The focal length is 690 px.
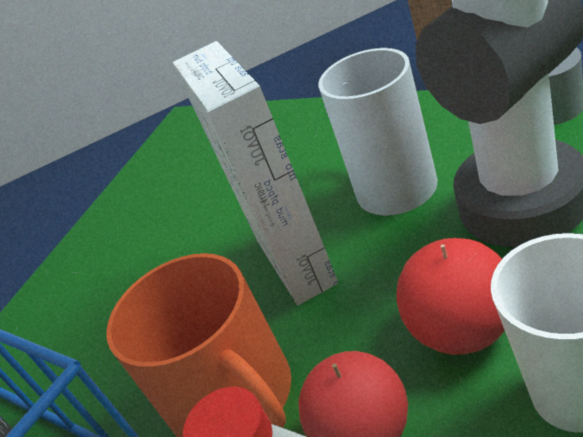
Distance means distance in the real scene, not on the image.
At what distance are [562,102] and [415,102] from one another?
0.467 ft

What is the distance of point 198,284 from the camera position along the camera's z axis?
469mm

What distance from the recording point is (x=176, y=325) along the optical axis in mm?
482

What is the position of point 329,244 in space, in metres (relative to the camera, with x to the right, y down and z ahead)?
(0.031, 0.022, 0.558)

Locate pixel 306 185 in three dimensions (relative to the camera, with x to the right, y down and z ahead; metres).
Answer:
(0.014, -0.031, 0.632)

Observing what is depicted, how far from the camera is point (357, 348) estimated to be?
468 millimetres

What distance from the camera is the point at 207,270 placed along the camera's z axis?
45.7 cm

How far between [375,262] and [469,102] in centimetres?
15.1

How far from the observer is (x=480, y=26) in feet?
1.288

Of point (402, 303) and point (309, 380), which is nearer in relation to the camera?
point (309, 380)

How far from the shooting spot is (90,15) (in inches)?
103.20

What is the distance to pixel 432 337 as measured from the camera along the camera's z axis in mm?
409

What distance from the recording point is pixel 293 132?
0.710 m

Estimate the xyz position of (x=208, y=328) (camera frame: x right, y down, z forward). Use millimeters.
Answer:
(-60, 79, 495)

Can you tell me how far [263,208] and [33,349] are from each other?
0.546 ft

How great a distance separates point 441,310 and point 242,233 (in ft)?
0.820

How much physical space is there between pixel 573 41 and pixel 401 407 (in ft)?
0.822

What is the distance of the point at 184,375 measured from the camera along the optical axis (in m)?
0.393

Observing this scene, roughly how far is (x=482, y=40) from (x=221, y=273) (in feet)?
0.714
